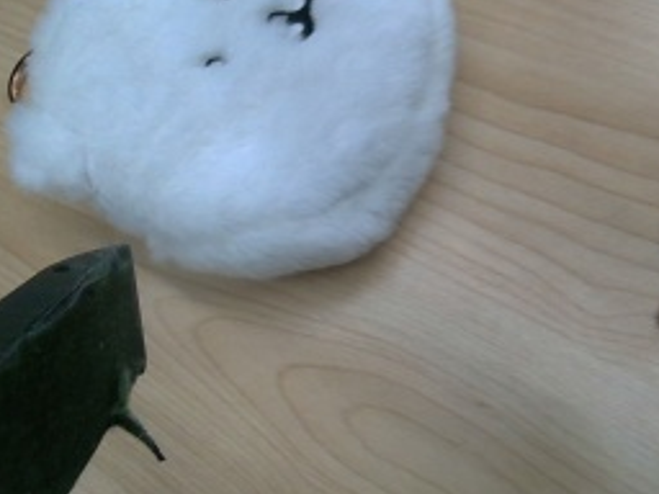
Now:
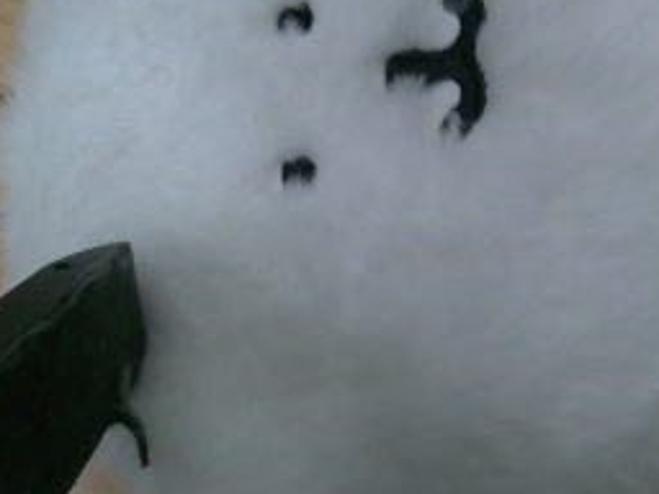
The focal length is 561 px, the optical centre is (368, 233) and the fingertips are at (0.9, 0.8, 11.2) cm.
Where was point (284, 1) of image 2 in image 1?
out of view
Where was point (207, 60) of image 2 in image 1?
[170, 5]
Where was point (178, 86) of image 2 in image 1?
[152, 15]
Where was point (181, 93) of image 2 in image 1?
[153, 19]
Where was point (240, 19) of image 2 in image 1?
out of view
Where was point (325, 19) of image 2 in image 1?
out of view
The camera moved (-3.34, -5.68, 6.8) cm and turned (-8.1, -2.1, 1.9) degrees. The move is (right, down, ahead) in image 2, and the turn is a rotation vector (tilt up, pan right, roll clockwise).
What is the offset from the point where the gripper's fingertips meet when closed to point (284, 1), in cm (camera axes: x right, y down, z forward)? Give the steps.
Match in image 1: out of view, so can't triangulate
Depth by eye ≈ 10.5 cm
Right of the camera = (x − centre x) × depth / focal length = (284 − 368) × 10.5 / 561 = -1.6 cm
Down from the camera = (y − centre y) × depth / focal length = (1 − 233) × 10.5 / 561 = -4.3 cm
From the fingertips = (right, down, depth) − fingertips = (-1.6, -4.3, 10.5) − (0.9, 0.8, 11.2) = (-2.5, -5.1, -0.7) cm
Between the fingers? no
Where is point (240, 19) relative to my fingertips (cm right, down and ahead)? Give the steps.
Match in image 1: out of view, so can't triangulate
Depth by eye ≈ 10.6 cm
Right of the camera = (x − centre x) × depth / focal length = (240 − 368) × 10.6 / 561 = -2.4 cm
Down from the camera = (y − centre y) × depth / focal length = (19 − 233) × 10.6 / 561 = -4.0 cm
From the fingertips = (right, down, depth) − fingertips = (-2.4, -4.0, 10.6) − (0.9, 0.8, 11.2) = (-3.3, -4.8, -0.6) cm
Between the fingers? no
